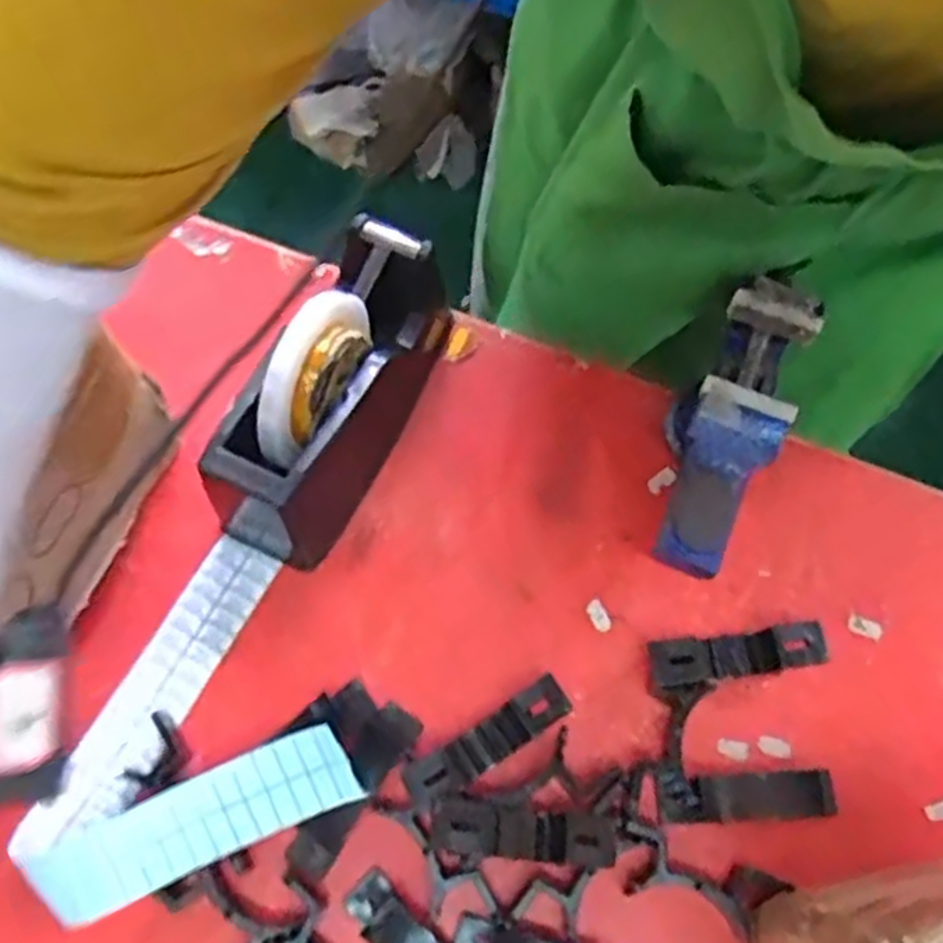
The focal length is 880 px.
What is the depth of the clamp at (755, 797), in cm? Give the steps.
Edge pixels: (656, 792), (834, 792)
True size across the line of sight: about 10.1 cm
Size in the image = 834 - 656 = 178 px
Depth = focal length * true size / size in the image = 880 * 10.1 / 178 = 49.9 cm
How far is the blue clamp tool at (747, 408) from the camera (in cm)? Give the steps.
Edge pixels: (795, 287), (657, 559)
True size across the line of sight: about 18.7 cm
Size in the image = sqrt((795 - 657)^2 + (559 - 287)^2) = 305 px
Depth = focal length * true size / size in the image = 880 * 18.7 / 305 = 54.0 cm
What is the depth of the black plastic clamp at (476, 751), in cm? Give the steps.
Edge pixels: (408, 794), (563, 692)
True size across the line of sight: about 10.6 cm
Size in the image = sqrt((563 - 408)^2 + (794 - 692)^2) = 186 px
Depth = focal length * true size / size in the image = 880 * 10.6 / 186 = 50.2 cm
